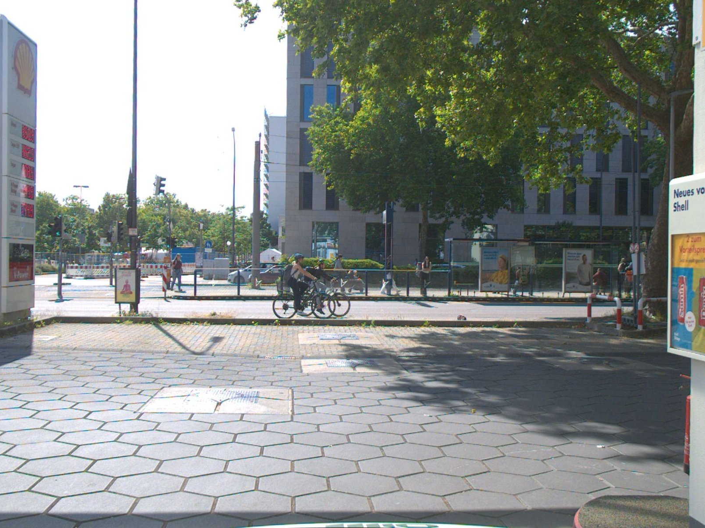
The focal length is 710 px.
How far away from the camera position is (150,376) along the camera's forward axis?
9.31m

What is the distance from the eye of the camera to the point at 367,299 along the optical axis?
97.0 ft

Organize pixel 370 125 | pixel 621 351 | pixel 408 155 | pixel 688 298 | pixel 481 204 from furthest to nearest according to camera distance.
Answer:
pixel 481 204, pixel 408 155, pixel 370 125, pixel 621 351, pixel 688 298

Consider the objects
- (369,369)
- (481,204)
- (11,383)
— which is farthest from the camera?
(481,204)

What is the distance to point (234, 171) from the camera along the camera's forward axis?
54.5 meters

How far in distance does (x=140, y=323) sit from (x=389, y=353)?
615 cm

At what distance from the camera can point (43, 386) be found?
8.30 meters

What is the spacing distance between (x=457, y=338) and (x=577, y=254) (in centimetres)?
1869

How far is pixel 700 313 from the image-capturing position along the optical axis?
3555 mm

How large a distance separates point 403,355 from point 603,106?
1955 cm

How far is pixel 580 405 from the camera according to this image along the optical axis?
792cm

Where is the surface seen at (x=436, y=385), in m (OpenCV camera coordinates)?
(1.10, 1.51, 9.28)

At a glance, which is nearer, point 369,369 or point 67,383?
point 67,383

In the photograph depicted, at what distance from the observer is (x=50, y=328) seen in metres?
14.6

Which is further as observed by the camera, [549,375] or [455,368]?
[455,368]

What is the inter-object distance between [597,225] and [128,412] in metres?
66.4

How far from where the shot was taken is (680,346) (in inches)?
147

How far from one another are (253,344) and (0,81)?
293 inches

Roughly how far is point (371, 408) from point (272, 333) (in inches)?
284

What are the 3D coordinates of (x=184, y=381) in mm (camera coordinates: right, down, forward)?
(-2170, 1445, 9185)

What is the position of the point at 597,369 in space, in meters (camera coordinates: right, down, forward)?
(3.58, 1.48, 10.46)

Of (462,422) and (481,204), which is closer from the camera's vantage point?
(462,422)

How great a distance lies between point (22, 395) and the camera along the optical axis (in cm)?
772
